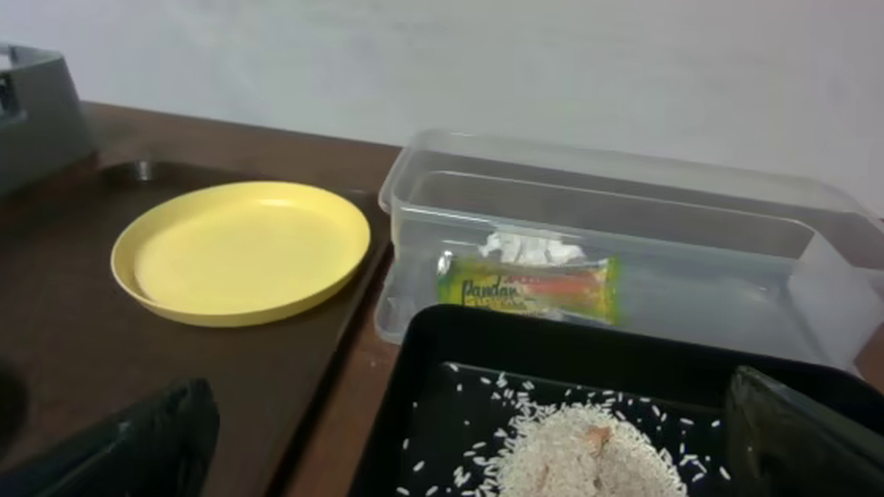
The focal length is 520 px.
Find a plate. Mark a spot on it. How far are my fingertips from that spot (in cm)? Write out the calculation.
Where the fingertips would meet: at (457, 417), depth ≈ 9.5 cm
Plate: at (247, 249), depth ≈ 40.5 cm
Ahead = object depth - fingertip depth = 40.5 - 9.5 = 31.0 cm
Right of the fingertips ≈ -16.7 cm
Down from the fingertips ≈ -1.8 cm
Distance = √(ahead² + right² + down²) = √(31.0² + (-16.7)² + (-1.8)²) = 35.3 cm
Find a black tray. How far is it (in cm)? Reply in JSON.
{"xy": [578, 360], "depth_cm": 30.6}
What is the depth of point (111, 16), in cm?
61.1
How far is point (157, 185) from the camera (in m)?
0.481
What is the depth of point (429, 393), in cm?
30.2
